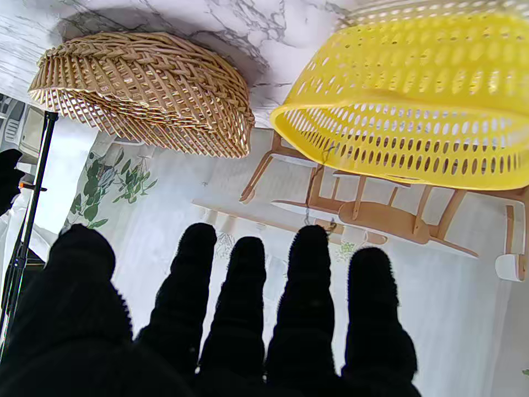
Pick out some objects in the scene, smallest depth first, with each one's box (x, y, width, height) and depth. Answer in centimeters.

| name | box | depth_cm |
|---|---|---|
| brown wicker basket | [29, 33, 225, 125] | 26.2 |
| wooden chair | [272, 168, 206, 90] | 62.6 |
| wooden chair | [239, 131, 78, 73] | 77.2 |

